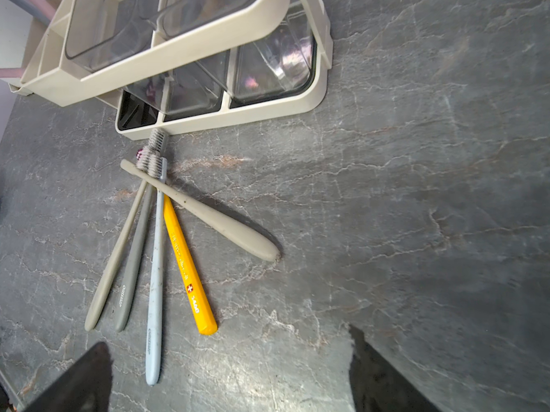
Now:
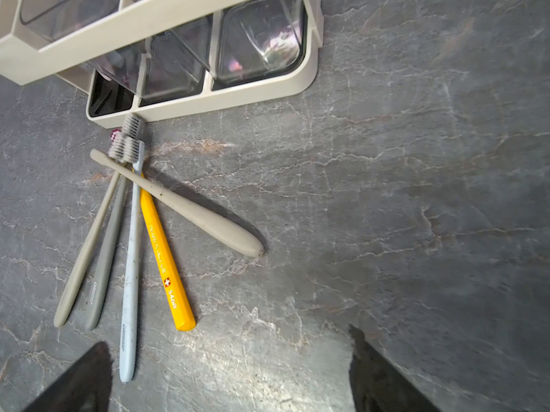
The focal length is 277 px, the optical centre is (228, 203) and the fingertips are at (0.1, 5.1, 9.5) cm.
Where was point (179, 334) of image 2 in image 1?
[202, 338]
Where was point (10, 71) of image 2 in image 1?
[55, 96]
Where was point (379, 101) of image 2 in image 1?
[384, 114]
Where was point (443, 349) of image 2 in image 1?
[457, 344]
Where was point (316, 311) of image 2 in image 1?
[333, 312]
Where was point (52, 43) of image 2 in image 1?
[92, 73]
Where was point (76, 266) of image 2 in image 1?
[104, 276]
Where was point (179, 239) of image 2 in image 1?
[201, 248]
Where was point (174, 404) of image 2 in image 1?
[198, 407]
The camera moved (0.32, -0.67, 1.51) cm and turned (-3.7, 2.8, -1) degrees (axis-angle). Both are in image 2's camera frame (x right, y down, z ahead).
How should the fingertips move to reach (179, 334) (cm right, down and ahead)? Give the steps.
Same point in image 1: (202, 338)
Lens distortion: small
With the camera's turn undone = (202, 338) rotated by (3.7, -2.8, 1) degrees = (187, 317)
Parallax in y = 317 - 334 = -17 px
Pixels from centre = 317 - 203 = 114 px
Depth = (focal length * move down - pixels from centre * move ahead) / parallax = (277 * (-0.67) - 114 * 1.51) / (-17) = (-185.59 - 172.14) / (-17) = -357.73 / (-17) = 21.0 cm
Right of the camera ~ -3.7 cm
Down from the camera ~ 9.4 cm
From the fingertips = (right, down, depth) - fingertips = (-3.7, 9.4, 21.0) - (0.1, 5.1, 9.5) = (-3.8, 4.3, 11.5) cm
If I closed now, would that point be between the fingertips? no
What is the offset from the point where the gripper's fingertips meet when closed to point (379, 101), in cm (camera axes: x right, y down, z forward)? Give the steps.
Same point in image 1: (384, 114)
Lens distortion: small
With the camera's turn undone = (384, 114) rotated by (3.7, -2.8, 1) degrees = (372, 99)
Parallax in x = 372 - 379 = -7 px, too small to triangulate
Estimated depth ~ 16.8 cm
Right of the camera ~ 9.2 cm
Down from the camera ~ -5.8 cm
From the fingertips = (right, down, depth) - fingertips = (9.2, -5.8, 16.8) - (0.1, 5.1, 9.5) = (9.1, -10.9, 7.3) cm
If I closed now, would that point be between the fingertips? no
